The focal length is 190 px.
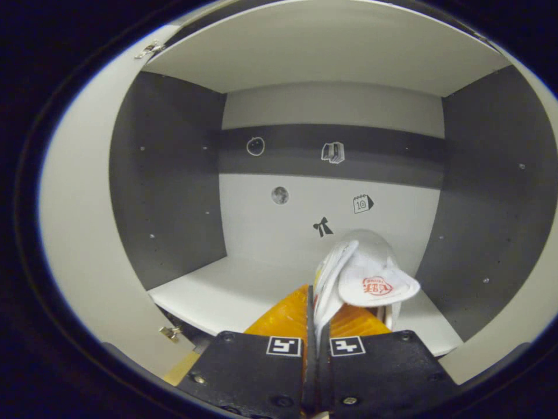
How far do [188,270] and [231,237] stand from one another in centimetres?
15.0

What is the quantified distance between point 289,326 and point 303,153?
0.33 m

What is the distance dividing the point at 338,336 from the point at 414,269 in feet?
1.22

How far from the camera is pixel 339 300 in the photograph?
0.11m

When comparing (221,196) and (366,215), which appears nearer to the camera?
(366,215)

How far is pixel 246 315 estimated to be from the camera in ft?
0.76

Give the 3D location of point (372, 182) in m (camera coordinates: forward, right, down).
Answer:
(0.308, 0.169, -0.058)

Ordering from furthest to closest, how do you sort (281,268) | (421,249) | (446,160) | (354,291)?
(281,268)
(421,249)
(446,160)
(354,291)

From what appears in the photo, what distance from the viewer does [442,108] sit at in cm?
20.3

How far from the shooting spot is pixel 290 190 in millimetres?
371

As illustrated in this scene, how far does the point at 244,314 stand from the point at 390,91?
51.1 centimetres

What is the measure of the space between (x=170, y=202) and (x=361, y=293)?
0.33 meters

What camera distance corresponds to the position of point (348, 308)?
0.10m

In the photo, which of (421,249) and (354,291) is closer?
(354,291)

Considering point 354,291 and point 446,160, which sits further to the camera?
point 446,160

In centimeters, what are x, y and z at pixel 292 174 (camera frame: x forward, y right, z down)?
(36.1, 2.4, -7.7)

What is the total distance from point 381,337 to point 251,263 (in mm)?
404

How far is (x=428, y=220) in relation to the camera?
0.917 ft

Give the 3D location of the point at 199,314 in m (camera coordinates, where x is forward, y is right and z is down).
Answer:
(0.218, -0.128, 0.172)

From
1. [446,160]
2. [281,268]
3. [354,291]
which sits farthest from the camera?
[281,268]

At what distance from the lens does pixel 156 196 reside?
264 mm

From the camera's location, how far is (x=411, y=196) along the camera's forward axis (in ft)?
0.93

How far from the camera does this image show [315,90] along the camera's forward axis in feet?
0.97
